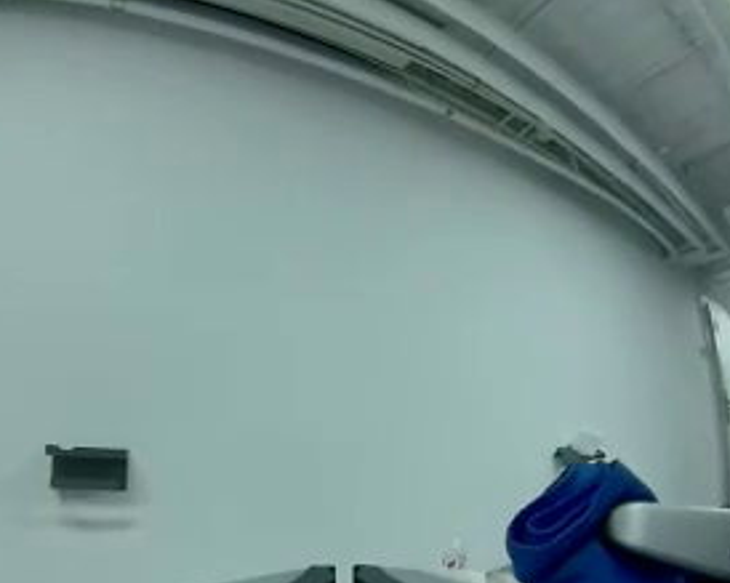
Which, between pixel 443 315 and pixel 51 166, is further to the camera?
pixel 443 315

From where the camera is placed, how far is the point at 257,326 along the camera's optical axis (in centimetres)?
107.0

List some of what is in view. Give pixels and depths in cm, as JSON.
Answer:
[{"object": "cloth", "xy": [590, 544], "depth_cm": 14.6}]

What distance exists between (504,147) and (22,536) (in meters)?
2.483

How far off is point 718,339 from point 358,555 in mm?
4209

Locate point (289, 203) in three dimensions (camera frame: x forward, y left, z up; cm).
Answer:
(126.8, 23.7, 28.1)

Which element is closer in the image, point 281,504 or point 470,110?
point 281,504

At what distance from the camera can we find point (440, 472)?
120.1 cm

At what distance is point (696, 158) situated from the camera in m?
2.355

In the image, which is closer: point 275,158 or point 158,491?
point 158,491

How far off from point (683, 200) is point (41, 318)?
325.2 centimetres

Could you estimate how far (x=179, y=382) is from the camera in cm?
91.3

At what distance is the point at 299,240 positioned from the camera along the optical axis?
1238 millimetres

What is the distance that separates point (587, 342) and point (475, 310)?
834 mm

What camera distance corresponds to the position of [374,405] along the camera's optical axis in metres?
1.164

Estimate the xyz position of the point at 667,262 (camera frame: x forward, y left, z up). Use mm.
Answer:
(2983, -2527, 335)

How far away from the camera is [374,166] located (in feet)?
5.004

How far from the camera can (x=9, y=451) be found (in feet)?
2.159
